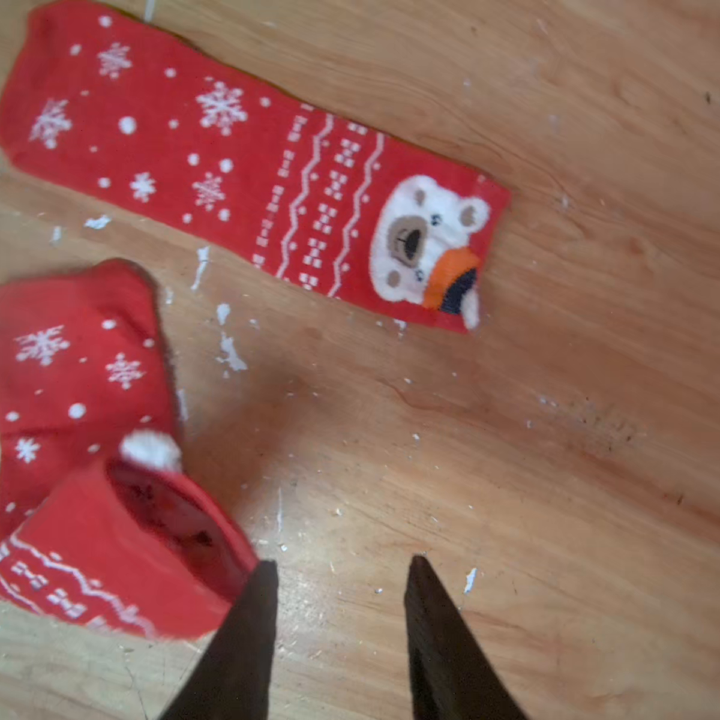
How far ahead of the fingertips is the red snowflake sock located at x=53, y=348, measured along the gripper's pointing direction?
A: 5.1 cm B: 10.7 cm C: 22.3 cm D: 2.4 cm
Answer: B
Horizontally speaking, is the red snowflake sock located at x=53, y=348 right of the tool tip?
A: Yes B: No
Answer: B
